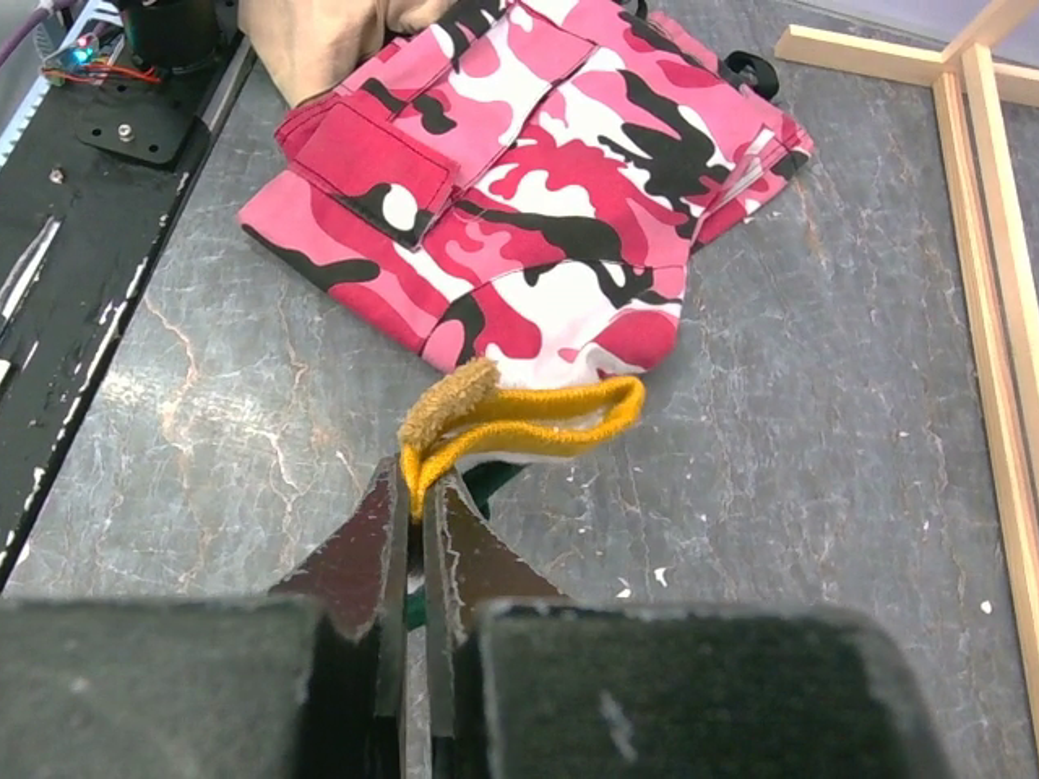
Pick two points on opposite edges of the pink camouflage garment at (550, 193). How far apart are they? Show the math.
Real size ≈ 25.7 cm
Endpoints: (368, 62), (684, 289)
Size in pixels = √((684 - 368)² + (289 - 62)²) = 389 px
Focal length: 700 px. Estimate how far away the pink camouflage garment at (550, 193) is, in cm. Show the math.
Depth = focal length · real size / size in pixels = 700 · 25.7 / 389 = 46.2 cm
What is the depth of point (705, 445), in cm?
44.1
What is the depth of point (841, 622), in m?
0.034
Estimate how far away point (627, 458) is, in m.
0.433
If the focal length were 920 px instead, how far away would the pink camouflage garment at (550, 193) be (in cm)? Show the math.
Depth = focal length · real size / size in pixels = 920 · 25.7 / 389 = 60.8 cm
